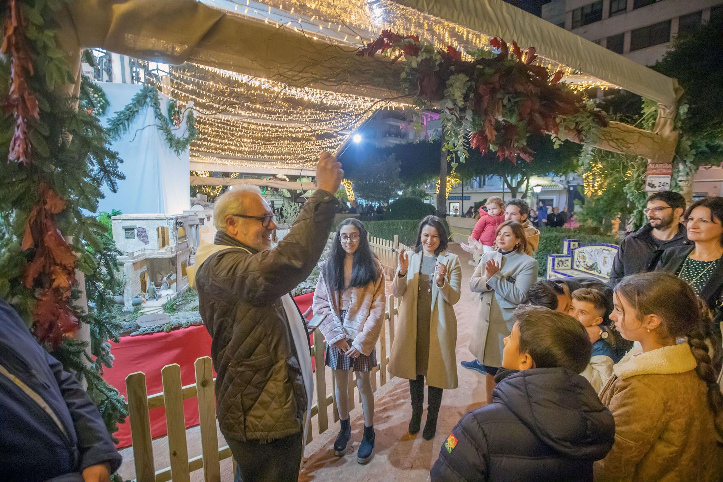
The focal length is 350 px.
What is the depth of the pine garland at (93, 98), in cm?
176.9
